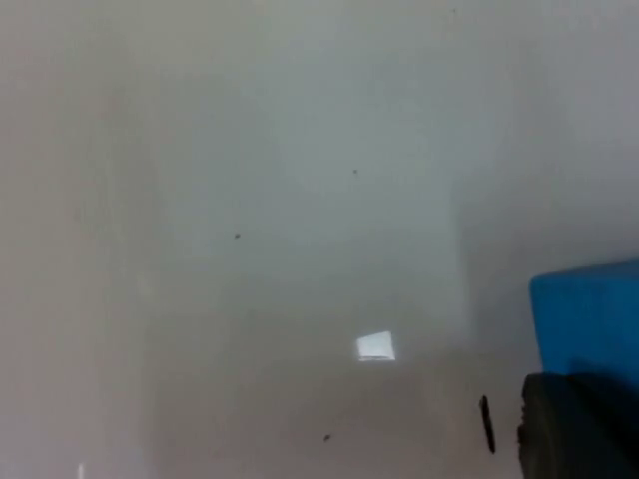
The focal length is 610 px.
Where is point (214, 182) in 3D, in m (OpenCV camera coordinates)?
(-0.023, -0.014, 0.128)

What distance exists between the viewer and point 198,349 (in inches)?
4.93

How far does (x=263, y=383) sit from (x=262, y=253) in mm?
27

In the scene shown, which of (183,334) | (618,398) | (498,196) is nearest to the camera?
(618,398)

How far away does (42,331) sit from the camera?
11.8 cm

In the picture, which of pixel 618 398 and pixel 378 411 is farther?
pixel 378 411

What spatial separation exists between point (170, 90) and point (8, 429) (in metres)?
0.07

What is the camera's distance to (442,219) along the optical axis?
141mm

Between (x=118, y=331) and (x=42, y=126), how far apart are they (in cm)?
4.3

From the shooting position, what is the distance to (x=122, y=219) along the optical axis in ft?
0.40

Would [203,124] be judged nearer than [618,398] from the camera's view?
No

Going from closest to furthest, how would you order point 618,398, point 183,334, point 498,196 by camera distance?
point 618,398 → point 183,334 → point 498,196

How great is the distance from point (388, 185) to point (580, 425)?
65 mm

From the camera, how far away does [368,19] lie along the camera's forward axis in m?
0.14

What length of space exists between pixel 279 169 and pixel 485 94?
2.11 inches

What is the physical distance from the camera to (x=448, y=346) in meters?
0.14

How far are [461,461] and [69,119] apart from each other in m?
0.11

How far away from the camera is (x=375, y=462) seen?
0.13 metres

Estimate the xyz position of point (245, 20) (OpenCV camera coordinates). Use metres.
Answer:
(-0.017, -0.049, 0.132)

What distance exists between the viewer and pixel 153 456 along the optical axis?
0.12 m

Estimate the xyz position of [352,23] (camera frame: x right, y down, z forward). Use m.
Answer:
(0.007, -0.051, 0.138)

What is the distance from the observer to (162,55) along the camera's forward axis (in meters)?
0.13

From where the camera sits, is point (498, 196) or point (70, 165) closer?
point (70, 165)
